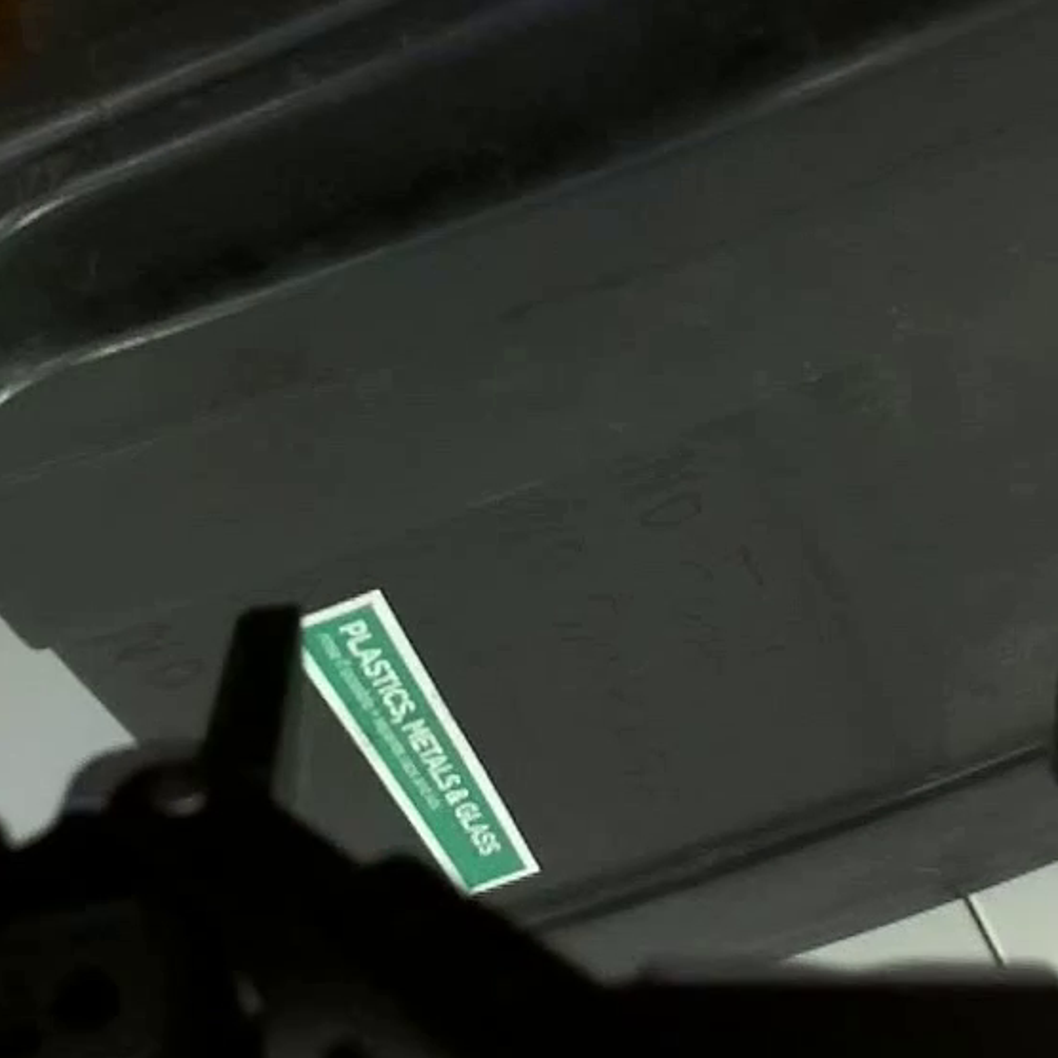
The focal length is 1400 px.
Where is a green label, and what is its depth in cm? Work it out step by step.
Location: (415, 739)
Opposite edges: (373, 771), (457, 723)
Size in pixels = sqrt((457 - 373)^2 + (771 - 723)^2) = 97 px
Physical size: about 3.3 cm
Distance = focal length * physical size / size in pixels = 1400 * 3.3 / 97 = 47.6 cm
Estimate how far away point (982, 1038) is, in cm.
9.0
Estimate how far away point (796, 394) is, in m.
0.376
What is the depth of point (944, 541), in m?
0.439
